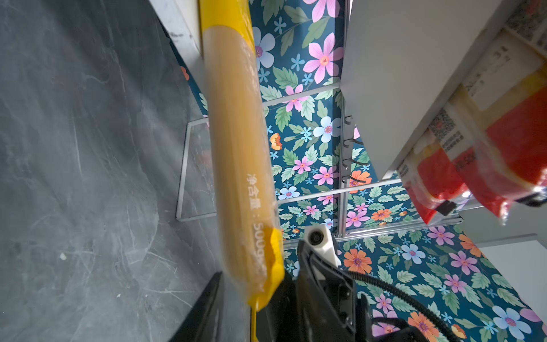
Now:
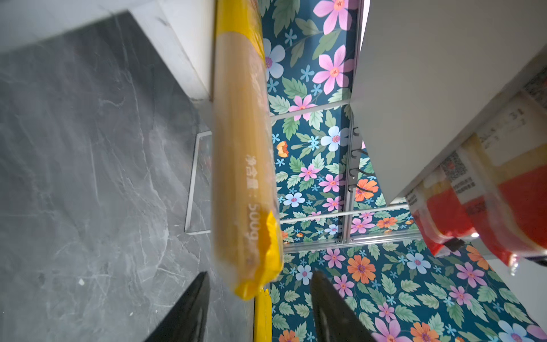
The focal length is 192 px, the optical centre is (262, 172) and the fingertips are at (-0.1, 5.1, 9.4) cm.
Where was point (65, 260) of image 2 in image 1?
[44, 231]
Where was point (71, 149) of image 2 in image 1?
[51, 118]
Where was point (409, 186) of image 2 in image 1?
[400, 155]
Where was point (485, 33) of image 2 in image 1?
out of view
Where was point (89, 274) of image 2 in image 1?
[71, 250]
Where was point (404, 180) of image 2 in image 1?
[395, 150]
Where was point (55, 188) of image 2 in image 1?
[33, 156]
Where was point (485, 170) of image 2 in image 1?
[472, 119]
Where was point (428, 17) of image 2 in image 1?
out of view
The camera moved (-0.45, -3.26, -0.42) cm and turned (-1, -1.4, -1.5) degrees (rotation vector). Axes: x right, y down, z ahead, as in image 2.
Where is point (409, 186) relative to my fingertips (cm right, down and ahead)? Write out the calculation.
Same point in image 1: (400, 155)
Lens distortion: small, but non-square pixels can throw off triangulation
Depth by eye ≈ 22.3 cm
Right of the camera ≈ 17.3 cm
Down from the camera ≈ 1.5 cm
Offset = (right, down, depth) - fingertips = (17.3, 1.5, 22.3) - (-0.1, 5.1, 9.4) = (17.4, -3.6, 12.9) cm
Between the fingers? no
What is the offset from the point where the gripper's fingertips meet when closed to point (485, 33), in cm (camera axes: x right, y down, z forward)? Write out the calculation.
Same point in image 1: out of view, so can't triangulate
Depth by eye ≈ 11.5 cm
Right of the camera ≈ 13.4 cm
Down from the camera ≈ -7.8 cm
Offset = (right, down, depth) - fingertips = (13.4, -7.8, 11.5) - (-0.1, 5.1, 9.4) = (13.5, -12.9, 2.1) cm
Between the fingers? no
